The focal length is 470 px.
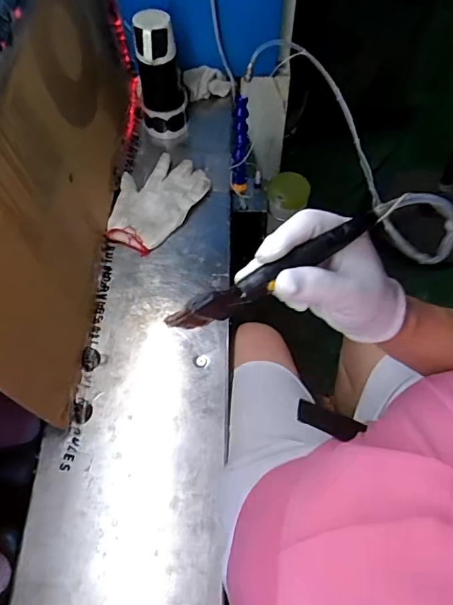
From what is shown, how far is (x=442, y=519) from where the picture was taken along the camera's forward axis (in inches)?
9.10

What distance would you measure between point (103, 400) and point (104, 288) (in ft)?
0.574

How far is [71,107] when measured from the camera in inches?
25.43

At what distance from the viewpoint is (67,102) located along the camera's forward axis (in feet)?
2.069

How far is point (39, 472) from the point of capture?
1.931ft

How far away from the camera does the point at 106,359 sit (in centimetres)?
66.0

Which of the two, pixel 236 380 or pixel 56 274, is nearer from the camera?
pixel 56 274

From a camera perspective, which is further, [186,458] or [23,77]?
[186,458]

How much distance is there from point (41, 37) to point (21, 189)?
20.2cm

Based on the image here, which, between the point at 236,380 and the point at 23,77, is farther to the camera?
the point at 236,380

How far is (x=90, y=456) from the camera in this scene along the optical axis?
59.4 cm

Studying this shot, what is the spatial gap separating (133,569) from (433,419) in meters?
0.397

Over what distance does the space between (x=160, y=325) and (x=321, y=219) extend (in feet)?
1.342

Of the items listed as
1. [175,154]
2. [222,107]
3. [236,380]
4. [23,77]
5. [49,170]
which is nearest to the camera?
[23,77]

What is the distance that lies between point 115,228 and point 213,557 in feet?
1.590

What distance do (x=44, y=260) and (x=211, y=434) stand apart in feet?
0.977

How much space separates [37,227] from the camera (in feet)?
1.748

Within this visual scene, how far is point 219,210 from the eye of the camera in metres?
0.787

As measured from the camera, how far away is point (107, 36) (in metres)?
0.796

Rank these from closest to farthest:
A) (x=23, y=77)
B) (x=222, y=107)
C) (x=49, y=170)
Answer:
(x=23, y=77)
(x=49, y=170)
(x=222, y=107)

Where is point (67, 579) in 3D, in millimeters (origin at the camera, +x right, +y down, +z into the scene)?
(-177, 308, 525)

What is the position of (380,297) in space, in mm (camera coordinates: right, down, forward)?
(106, -3, 324)

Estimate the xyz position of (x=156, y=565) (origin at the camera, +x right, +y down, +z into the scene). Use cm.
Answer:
(-8.1, 30.1, 54.0)
